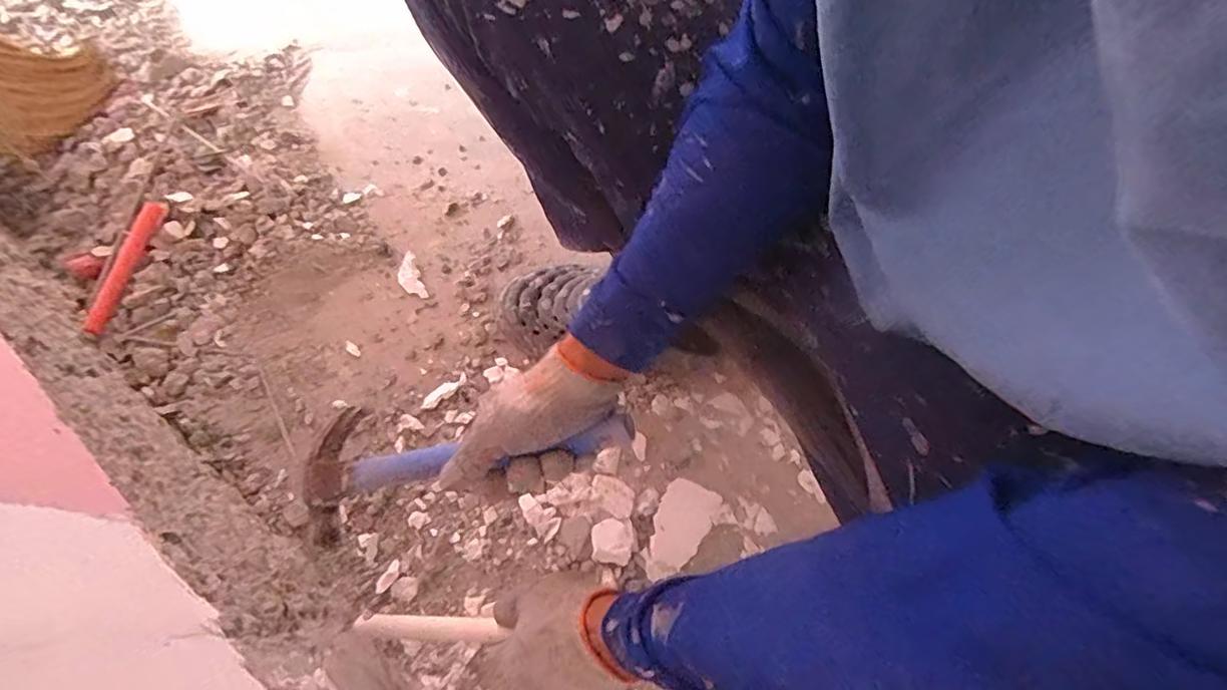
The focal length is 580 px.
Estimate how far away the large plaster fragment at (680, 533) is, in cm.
61.7
